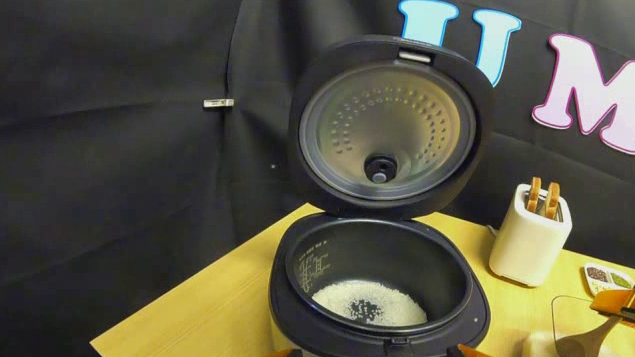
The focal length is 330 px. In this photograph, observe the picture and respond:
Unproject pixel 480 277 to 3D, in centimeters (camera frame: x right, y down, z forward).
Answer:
(32.2, 22.4, 54.9)

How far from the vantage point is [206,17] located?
810 millimetres

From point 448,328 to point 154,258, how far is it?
0.89 meters

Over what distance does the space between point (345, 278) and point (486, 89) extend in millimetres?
338

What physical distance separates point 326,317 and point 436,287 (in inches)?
7.34

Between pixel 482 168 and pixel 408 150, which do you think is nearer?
pixel 408 150

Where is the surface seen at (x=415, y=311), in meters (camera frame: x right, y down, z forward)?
(0.126, 0.203, 0.379)

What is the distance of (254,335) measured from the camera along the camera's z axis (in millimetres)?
388

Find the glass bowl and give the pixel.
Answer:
(571,326)

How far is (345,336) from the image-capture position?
0.24 metres

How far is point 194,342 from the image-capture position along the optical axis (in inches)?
14.13

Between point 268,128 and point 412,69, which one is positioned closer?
point 412,69

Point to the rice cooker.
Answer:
(376, 321)

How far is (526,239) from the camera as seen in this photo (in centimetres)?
49.3

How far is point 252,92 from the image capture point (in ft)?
3.29

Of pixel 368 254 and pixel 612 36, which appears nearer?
pixel 368 254

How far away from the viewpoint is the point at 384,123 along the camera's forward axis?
1.191 feet

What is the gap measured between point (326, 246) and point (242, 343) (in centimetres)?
19.4

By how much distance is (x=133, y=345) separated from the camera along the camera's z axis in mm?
330
